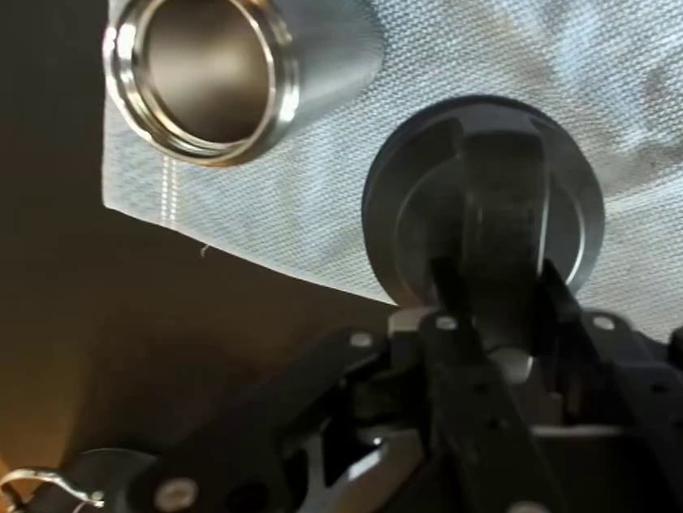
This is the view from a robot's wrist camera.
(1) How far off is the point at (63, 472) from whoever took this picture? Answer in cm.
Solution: Around 63.3 centimetres.
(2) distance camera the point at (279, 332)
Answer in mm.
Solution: Around 551 millimetres.
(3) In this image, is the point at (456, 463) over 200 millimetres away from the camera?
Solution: Nope
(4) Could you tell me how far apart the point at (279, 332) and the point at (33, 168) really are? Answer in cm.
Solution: Around 26.1 centimetres, point to point.
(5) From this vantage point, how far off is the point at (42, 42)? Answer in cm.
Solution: It's about 49.8 centimetres away.
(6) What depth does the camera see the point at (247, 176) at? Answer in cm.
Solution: It's about 49.0 centimetres away.
